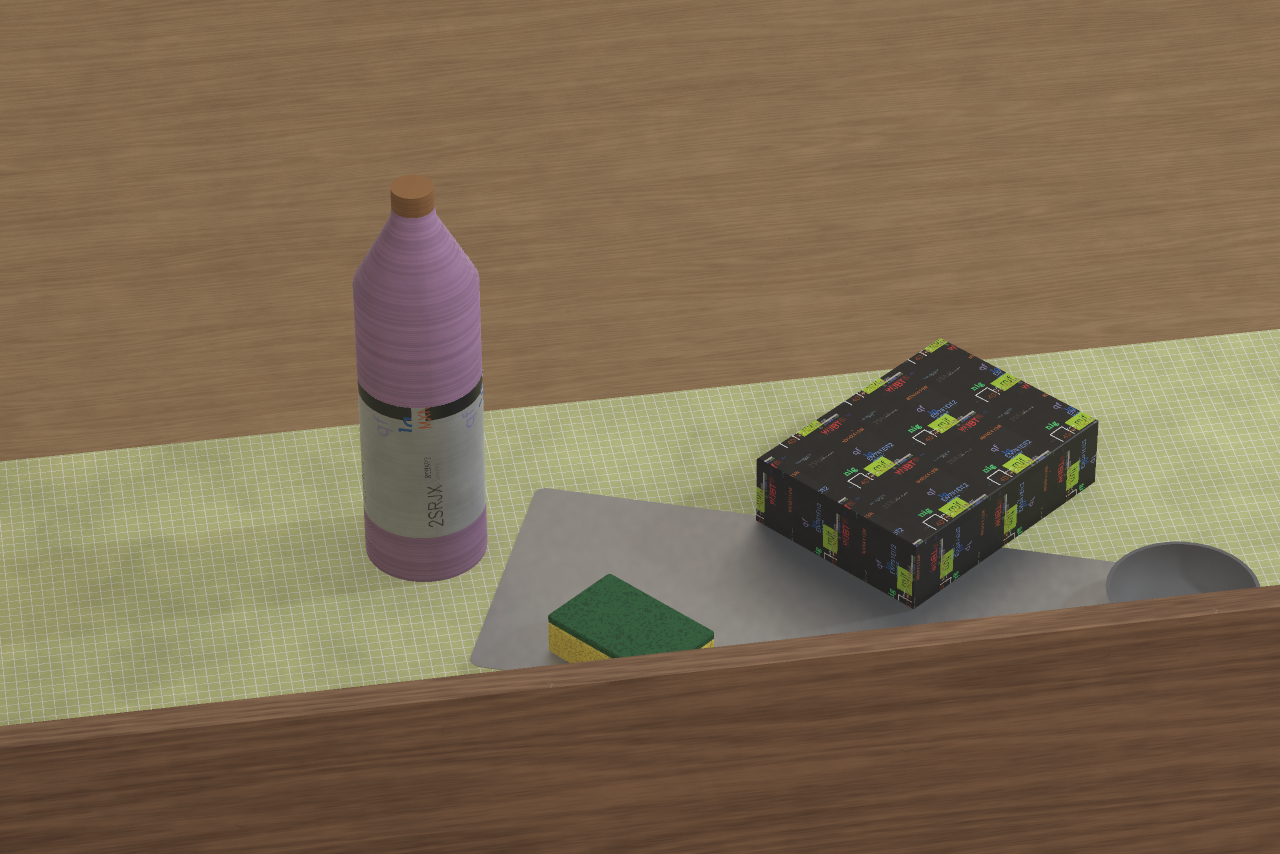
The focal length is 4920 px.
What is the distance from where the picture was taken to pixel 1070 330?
16.964 feet

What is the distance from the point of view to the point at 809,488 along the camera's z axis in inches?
138.09

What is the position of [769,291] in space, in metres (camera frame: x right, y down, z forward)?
(0.138, -0.144, 5.231)

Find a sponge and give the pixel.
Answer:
[620, 625]

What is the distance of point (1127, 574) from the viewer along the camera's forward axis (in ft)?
11.460

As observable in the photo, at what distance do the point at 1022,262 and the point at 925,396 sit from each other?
1697 mm

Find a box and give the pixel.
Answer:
(926, 472)

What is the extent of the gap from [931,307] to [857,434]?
1661mm

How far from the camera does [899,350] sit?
202.51 inches

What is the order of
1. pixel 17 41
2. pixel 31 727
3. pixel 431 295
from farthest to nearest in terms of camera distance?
1. pixel 17 41
2. pixel 431 295
3. pixel 31 727

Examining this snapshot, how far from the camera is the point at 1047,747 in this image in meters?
2.890

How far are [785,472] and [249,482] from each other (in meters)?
0.401

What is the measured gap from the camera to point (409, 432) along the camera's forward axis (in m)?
3.436

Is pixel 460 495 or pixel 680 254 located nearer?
pixel 460 495

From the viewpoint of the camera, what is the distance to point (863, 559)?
350.0 centimetres

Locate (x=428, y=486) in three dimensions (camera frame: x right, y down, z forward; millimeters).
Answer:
(-149, 42, 3465)

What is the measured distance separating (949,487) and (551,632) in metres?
0.308

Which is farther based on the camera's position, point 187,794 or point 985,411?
point 985,411

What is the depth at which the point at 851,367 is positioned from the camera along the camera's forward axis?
5.120 m
